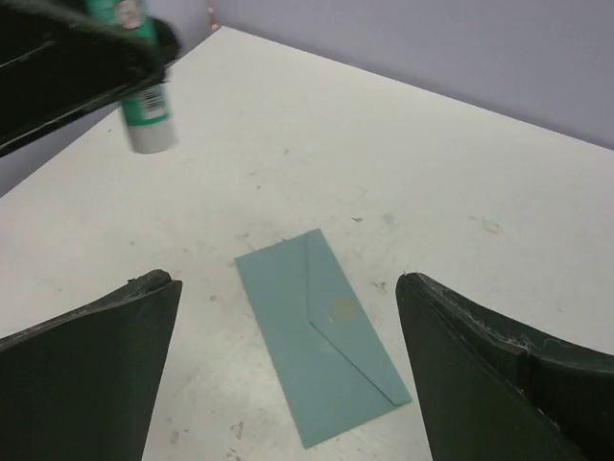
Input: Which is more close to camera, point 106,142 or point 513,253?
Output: point 513,253
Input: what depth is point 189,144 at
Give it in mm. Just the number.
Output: 620
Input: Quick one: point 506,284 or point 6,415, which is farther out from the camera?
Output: point 506,284
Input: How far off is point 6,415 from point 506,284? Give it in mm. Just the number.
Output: 481
